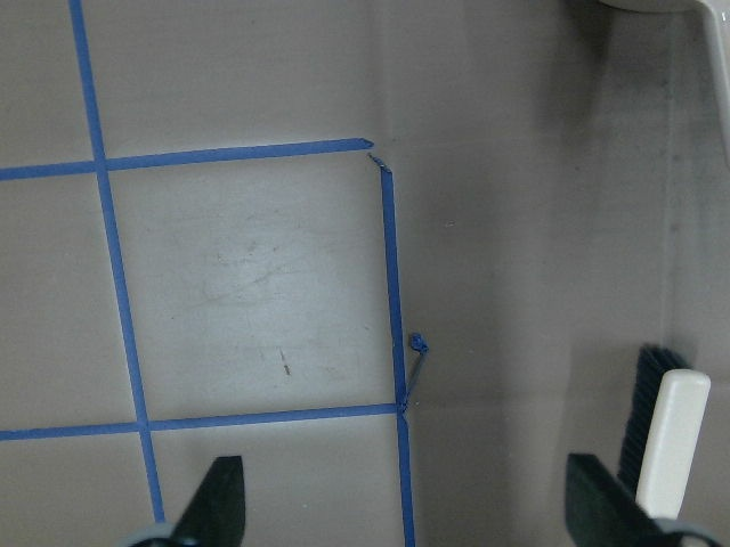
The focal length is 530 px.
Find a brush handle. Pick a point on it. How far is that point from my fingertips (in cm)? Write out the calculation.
Where the fingertips would meet: at (408, 465), depth ~ 16.0 cm
Brush handle: at (686, 388), depth ~ 42.6 cm
Forward = object depth - fingertip depth = 42.6 - 16.0 = 26.6 cm
Right of the fingertips ~ 24.4 cm
Down from the fingertips ~ 3.3 cm
Distance = sqrt(forward**2 + right**2 + down**2) = sqrt(26.6**2 + 24.4**2 + 3.3**2) = 36.2 cm
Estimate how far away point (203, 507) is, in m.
0.116
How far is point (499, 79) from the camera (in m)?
0.435
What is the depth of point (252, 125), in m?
0.443
